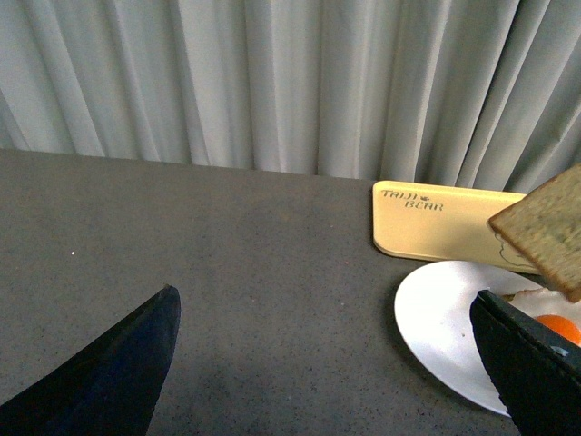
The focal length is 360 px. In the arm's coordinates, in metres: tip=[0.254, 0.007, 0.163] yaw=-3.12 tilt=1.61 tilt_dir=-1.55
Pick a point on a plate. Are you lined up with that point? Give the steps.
Plate: pixel (436, 318)
Going straight down, the gripper lands: below the image
Gap right in the image ~ 0.165 m
Gap up in the image ~ 0.230 m
Image right, in the arm's axes = (cos(yaw), sin(yaw)) = (cos(-3.12), sin(-3.12)) = (-1.000, -0.022)
Image up, in the arm's axes = (-sin(yaw), cos(yaw)) = (0.022, -1.000)
Move = gap right * image right + gap up * image up = 0.165 * (-1.000, -0.022) + 0.230 * (0.022, -1.000) = (-0.160, -0.234) m
Goal = tip + move = (0.254, 0.007) + (-0.160, -0.234) = (0.094, -0.227) m
Length of the move = sqrt((-0.160)**2 + (-0.234)**2) = 0.283 m
Lined up (within 0.02 m)? 0.283 >= 0.02, so no
